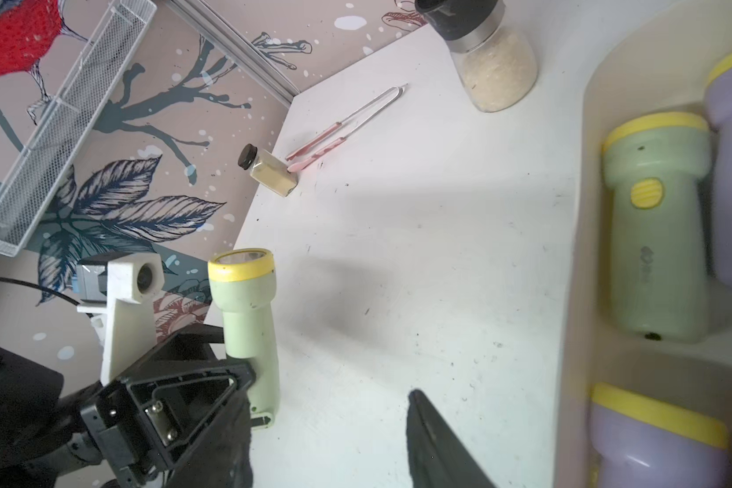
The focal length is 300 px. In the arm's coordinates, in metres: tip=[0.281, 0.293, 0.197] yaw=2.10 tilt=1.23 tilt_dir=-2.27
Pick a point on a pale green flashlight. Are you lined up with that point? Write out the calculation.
Pale green flashlight: at (240, 270)
Spot straight below the gripper: (515, 441)
Error right in the image ≈ -0.083 m
Error up in the image ≈ 0.080 m
Image right, in the arm's axes = (cos(yaw), sin(yaw)) = (cos(2.10), sin(2.10)) = (-0.505, 0.863)
Image up, in the arm's axes = (-sin(yaw), cos(yaw)) = (-0.863, -0.505)
Move = error right × image right + error up × image up = -0.083 × (-0.505, 0.863) + 0.080 × (-0.863, -0.505) = (-0.027, -0.112) m
Target = tip + move = (0.281, 0.293) + (-0.027, -0.112) = (0.254, 0.181) m
Length of the move = √((-0.027)² + (-0.112)²) = 0.115 m
Lined up (within 0.02 m)? 0.115 ≥ 0.02, so no
